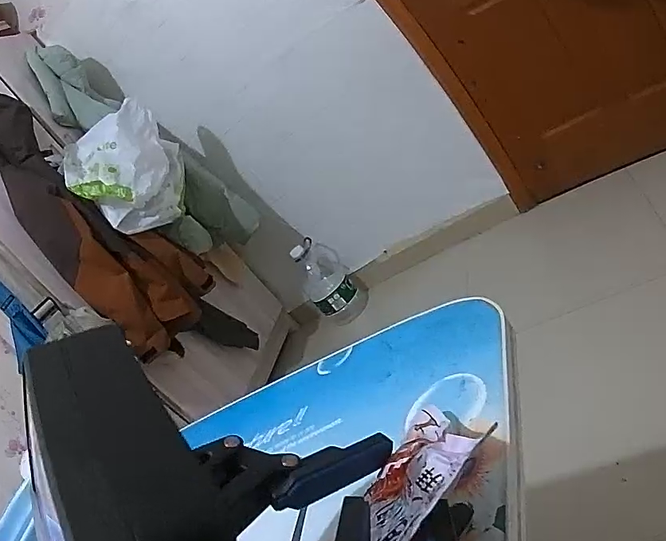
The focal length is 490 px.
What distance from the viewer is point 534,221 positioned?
1438 millimetres

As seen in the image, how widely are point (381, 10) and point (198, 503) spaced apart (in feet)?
4.882

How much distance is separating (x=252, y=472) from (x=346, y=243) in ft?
5.302

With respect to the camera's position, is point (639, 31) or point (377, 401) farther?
point (639, 31)

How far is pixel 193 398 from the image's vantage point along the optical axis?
141.0 cm

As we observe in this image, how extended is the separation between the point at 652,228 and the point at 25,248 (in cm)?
164.2

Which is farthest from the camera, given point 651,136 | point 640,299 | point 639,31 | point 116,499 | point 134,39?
point 134,39

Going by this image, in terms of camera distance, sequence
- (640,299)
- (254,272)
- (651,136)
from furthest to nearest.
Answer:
(254,272)
(651,136)
(640,299)

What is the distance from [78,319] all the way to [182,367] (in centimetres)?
37.6

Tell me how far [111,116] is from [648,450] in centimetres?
150.1

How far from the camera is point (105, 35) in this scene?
58.29 inches

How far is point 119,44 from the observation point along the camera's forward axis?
1.495 metres

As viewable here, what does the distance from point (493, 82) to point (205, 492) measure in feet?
4.849

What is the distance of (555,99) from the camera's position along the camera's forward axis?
1300 mm

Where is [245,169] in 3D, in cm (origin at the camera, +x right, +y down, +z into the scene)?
(-31.0, -36.7, 169.8)

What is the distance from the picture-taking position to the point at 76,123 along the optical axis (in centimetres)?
140.9

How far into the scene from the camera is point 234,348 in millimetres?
1626

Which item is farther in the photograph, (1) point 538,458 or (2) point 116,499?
(1) point 538,458

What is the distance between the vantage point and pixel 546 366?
94.5 cm

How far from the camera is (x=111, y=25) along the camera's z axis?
145.7 centimetres

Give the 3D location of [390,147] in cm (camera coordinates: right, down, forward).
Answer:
(17.6, -40.4, 154.1)

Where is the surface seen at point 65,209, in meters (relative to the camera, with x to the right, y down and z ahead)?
(-0.682, -0.189, 1.117)

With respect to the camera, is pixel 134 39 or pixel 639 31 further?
pixel 134 39
